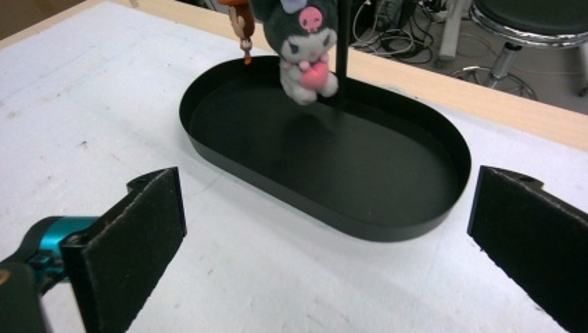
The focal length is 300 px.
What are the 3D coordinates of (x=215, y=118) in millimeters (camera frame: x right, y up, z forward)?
(-89, 54, 346)

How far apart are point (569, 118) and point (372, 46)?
1.29 metres

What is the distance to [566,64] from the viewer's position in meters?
1.34

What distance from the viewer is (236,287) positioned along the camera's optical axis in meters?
0.23

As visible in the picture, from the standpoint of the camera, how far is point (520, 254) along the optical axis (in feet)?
0.25

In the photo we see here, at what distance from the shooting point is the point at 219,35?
493mm

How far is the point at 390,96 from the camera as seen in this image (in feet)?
1.03

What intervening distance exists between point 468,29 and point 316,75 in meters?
1.69

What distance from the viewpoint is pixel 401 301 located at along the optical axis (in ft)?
0.72

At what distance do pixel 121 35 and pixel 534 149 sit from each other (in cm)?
58.0

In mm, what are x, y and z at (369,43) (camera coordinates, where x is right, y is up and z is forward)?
(384, 618, 1519)

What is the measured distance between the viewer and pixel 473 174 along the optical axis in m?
0.28

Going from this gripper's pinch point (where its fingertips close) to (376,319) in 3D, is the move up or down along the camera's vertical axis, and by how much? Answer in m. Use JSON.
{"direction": "down", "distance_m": 0.102}

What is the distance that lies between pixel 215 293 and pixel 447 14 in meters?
1.84

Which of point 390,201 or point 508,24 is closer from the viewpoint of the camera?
point 390,201

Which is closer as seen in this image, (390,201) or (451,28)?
(390,201)

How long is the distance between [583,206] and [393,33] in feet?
4.93

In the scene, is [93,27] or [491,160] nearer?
[491,160]

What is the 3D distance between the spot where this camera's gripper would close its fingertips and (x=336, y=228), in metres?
0.15

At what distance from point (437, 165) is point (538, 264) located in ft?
0.77

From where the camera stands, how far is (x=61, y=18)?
21.71 inches

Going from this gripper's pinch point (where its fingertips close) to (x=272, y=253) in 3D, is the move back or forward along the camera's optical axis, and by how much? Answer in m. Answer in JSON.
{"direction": "forward", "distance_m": 0.134}

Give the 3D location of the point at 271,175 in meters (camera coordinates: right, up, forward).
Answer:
(-0.022, -0.009, 0.293)

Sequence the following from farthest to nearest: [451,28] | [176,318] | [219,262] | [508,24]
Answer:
[451,28] → [508,24] → [219,262] → [176,318]

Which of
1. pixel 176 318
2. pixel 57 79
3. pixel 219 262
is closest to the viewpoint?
pixel 176 318

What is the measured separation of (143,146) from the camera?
327 millimetres

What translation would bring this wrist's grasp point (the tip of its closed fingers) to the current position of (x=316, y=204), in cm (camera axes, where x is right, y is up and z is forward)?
(1.0, -2.4, 13.0)
